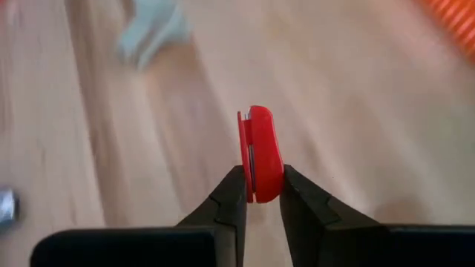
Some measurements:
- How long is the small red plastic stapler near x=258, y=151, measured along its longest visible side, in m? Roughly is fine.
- ~0.04 m
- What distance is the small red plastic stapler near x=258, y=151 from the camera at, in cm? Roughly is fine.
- ~10 cm
